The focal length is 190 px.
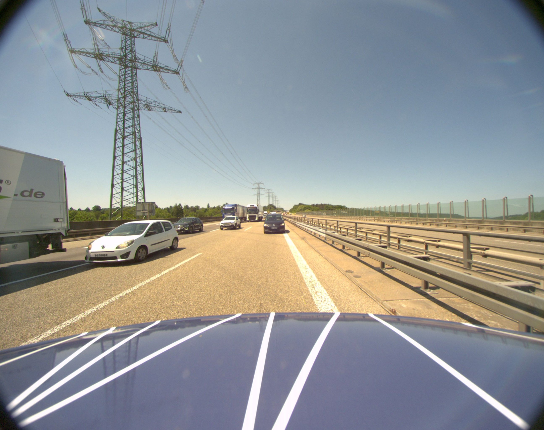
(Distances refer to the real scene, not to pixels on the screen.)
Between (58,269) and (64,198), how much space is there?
248 centimetres

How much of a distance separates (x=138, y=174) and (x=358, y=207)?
65.8 metres

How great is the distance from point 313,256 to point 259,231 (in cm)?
1160

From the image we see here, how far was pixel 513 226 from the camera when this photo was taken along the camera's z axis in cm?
1932

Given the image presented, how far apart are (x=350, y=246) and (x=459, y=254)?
2.59 meters

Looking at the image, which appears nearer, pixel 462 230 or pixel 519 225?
pixel 519 225

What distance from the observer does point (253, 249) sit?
363 inches

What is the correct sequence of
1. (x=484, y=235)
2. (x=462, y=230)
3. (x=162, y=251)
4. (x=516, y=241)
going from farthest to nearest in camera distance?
(x=462, y=230)
(x=484, y=235)
(x=516, y=241)
(x=162, y=251)

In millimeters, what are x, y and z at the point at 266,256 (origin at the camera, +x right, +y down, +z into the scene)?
(-254, 1578, 7598)

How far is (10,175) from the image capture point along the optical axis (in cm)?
543

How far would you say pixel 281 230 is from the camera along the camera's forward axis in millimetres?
14989

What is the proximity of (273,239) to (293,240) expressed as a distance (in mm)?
1397

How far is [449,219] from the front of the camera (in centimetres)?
2652

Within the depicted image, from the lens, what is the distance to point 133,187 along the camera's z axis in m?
51.7

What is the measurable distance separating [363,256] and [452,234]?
18.6 m

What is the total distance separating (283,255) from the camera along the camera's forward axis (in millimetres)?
7765

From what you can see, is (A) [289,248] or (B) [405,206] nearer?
(A) [289,248]

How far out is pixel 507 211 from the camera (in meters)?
19.9

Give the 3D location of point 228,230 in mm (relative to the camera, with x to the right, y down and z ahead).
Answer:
(-5180, 1484, 22112)

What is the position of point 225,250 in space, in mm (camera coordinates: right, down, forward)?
(-2317, 1612, 9361)

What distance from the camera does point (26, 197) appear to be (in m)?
5.79

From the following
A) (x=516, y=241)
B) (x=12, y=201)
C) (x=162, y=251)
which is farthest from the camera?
(x=516, y=241)

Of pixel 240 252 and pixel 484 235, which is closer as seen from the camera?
pixel 240 252
